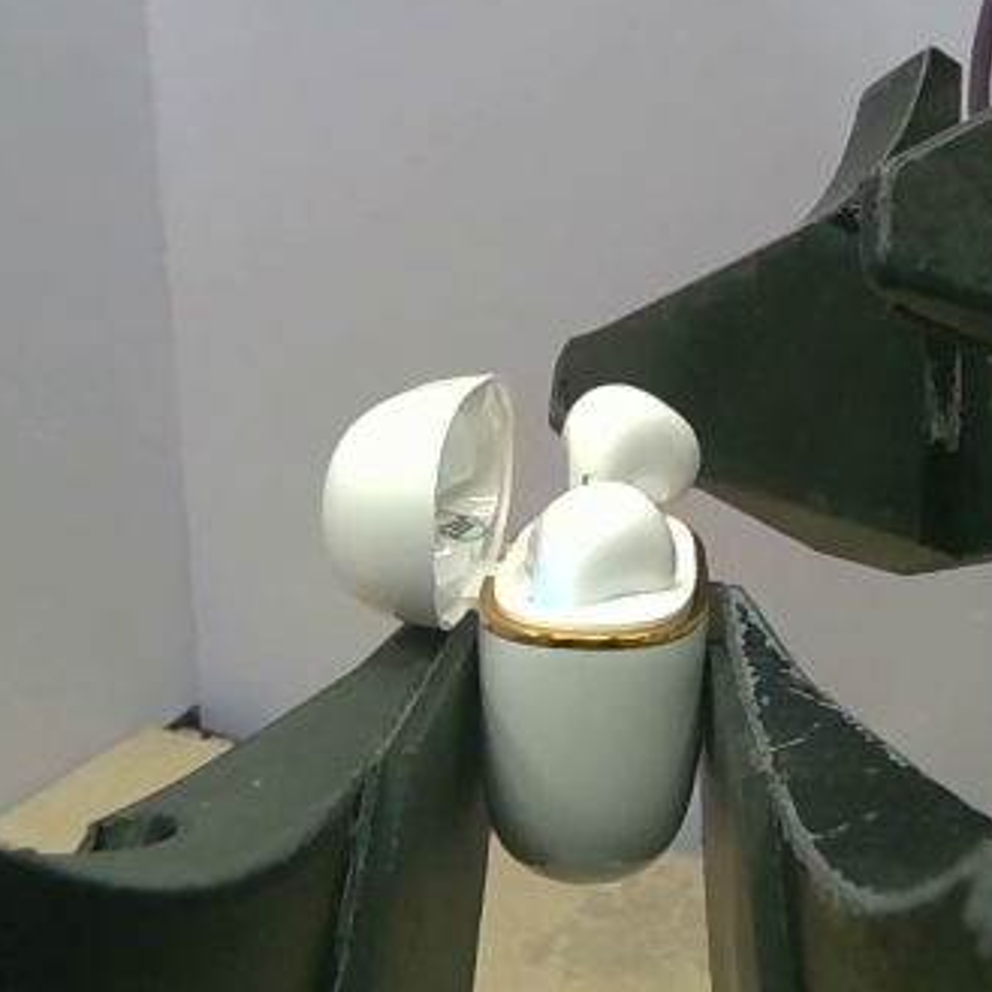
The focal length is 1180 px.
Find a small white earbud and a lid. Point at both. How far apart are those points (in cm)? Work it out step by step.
Small white earbud: pixel (622, 432), depth: about 14.6 cm
Lid: pixel (420, 468), depth: about 10.9 cm
Difference across the image: about 1.8 cm
Depth difference = 14.6 - 10.9 = 3.7 cm
Straight-line distance = sqrt(difference across the image^2 + depth difference^2) = sqrt(1.8^2 + 3.7^2) = 4.1 cm
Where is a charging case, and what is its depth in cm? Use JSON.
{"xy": [589, 685], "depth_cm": 10.7}
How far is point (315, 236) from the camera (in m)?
0.765
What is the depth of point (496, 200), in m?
0.712
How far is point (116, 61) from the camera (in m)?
0.749
